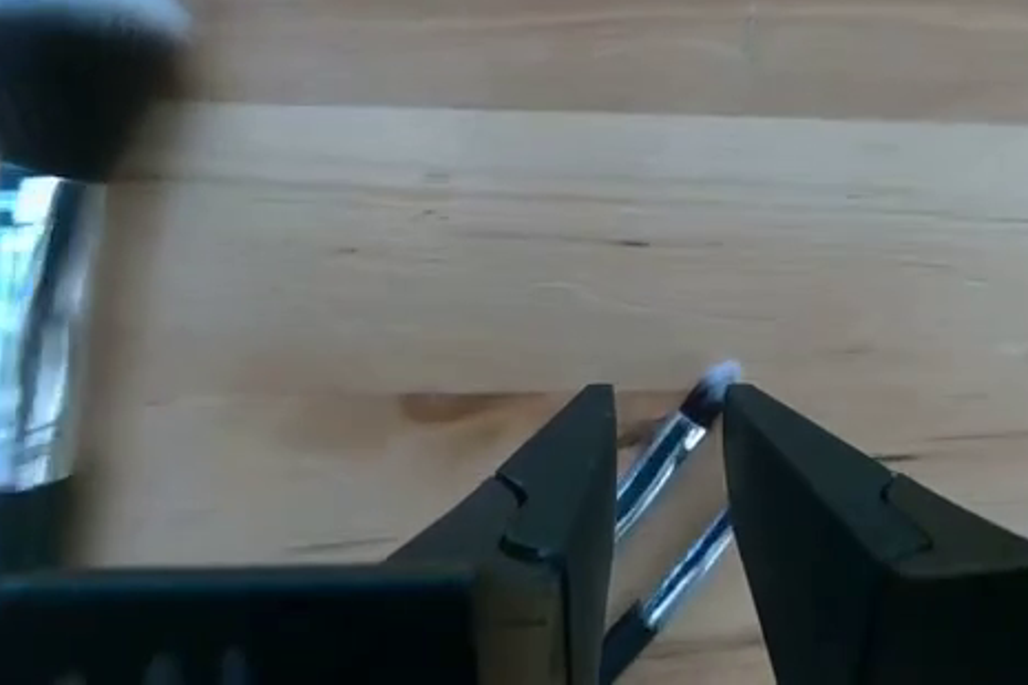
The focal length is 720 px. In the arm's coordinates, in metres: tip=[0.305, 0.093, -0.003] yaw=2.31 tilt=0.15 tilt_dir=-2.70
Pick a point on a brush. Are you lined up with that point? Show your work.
Brush: at (60, 34)
Spot straight below the gripper: (678, 390)
Gap right in the image ≈ -0.083 m
Gap up in the image ≈ 0.054 m
Image right, in the arm's axes = (cos(yaw), sin(yaw)) = (cos(2.31), sin(2.31)) = (-0.674, 0.739)
Image up, in the arm's axes = (-sin(yaw), cos(yaw)) = (-0.739, -0.674)
Move = gap right * image right + gap up * image up = -0.083 * (-0.674, 0.739) + 0.054 * (-0.739, -0.674) = (0.016, -0.098) m
New position = tip + move = (0.305, 0.093) + (0.016, -0.098) = (0.321, -0.005) m
Distance to move = sqrt(0.016^2 + (-0.098)^2) = 0.099 m
Lined up (within 0.02 m)? 0.099 >= 0.02, so no
